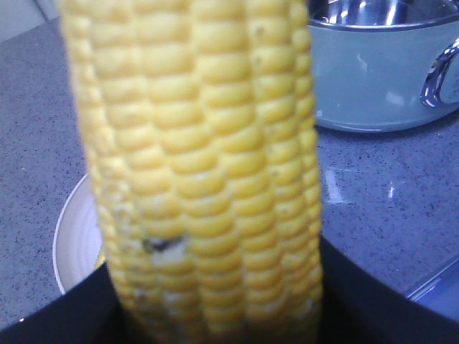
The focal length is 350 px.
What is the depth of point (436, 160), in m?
0.32
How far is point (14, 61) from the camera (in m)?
0.55
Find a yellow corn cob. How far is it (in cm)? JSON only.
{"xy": [193, 92], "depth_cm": 6.3}
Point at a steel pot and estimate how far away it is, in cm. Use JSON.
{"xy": [386, 64], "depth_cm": 27.1}
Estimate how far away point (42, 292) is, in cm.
31.9
